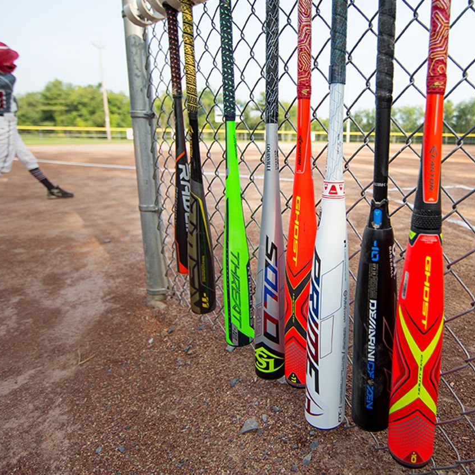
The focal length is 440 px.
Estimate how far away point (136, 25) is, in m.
1.251
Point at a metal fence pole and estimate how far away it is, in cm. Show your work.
Pixel: (146, 160)
Edges: (124, 2), (158, 300)
Apparent size = sqrt((158 - 124)**2 + (300 - 2)**2) = 300 px
Physical size ~ 93.8 cm
Depth = focal length * physical size / apparent size = 440 * 93.8 / 300 = 137.6 cm
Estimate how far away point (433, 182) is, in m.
0.664
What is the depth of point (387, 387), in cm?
77.4
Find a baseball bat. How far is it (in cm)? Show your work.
Pixel: (180, 147)
Edges: (168, 3), (183, 273)
Apparent size = sqrt((183 - 168)**2 + (273 - 3)**2) = 270 px
Physical size ~ 68.3 cm
Depth = focal length * physical size / apparent size = 440 * 68.3 / 270 = 111.3 cm
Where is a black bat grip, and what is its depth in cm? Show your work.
Pixel: (173, 49)
Edges: (170, 5), (177, 96)
Apparent size = sqrt((177 - 170)**2 + (96 - 5)**2) = 91 px
Physical size ~ 21.5 cm
Depth = focal length * physical size / apparent size = 440 * 21.5 / 91 = 104.0 cm
